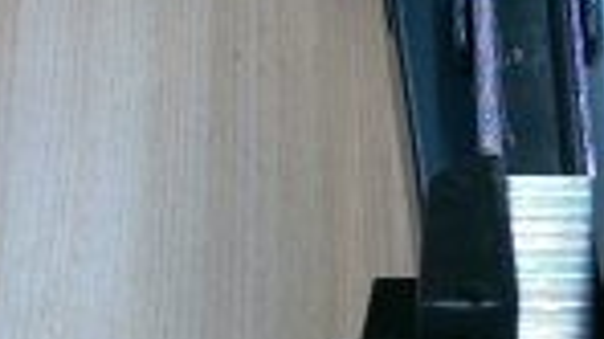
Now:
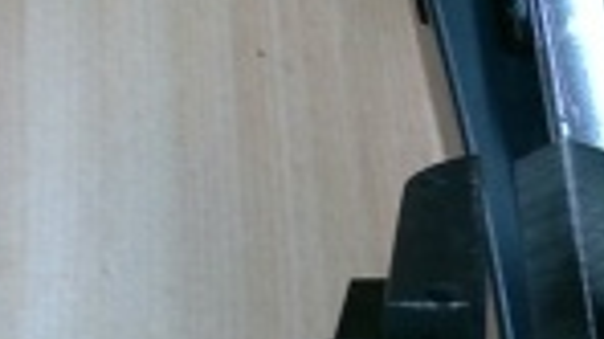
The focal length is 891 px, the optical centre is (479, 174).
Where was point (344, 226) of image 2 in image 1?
[301, 227]
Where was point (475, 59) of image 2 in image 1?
[431, 77]
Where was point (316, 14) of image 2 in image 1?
[292, 20]
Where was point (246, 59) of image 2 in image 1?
[223, 60]
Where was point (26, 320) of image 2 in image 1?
out of view
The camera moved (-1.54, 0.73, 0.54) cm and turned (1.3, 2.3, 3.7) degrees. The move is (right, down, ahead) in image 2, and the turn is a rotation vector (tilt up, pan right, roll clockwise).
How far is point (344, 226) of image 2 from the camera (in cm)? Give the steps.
In image 1: (301, 227)
Lens distortion: small
Corrected for the turn = (301, 227) rotated by (-1.3, -2.3, -3.7) degrees = (268, 261)
Parallax in x = 268 - 344 = -76 px
Pixels from centre = 268 - 479 = -211 px
Depth = (focal length * move right - pixels from centre * move ahead) / parallax = (891 * (-1.54) - (-211) * 0.54) / (-76) = (-1372.14 - (-113.94)) / (-76) = -1258.2 / (-76) = 16.6 cm
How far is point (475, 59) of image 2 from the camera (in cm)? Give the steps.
In image 1: (431, 77)
Lens distortion: small
Corrected for the turn = (431, 77) rotated by (-1.3, -2.3, -3.7) degrees = (390, 102)
Parallax in x = 390 - 475 = -85 px
Pixels from centre = 390 - 479 = -89 px
Depth = (focal length * move right - pixels from centre * move ahead) / parallax = (891 * (-1.54) - (-89) * 0.54) / (-85) = (-1372.14 - (-48.06)) / (-85) = -1324.08 / (-85) = 15.6 cm
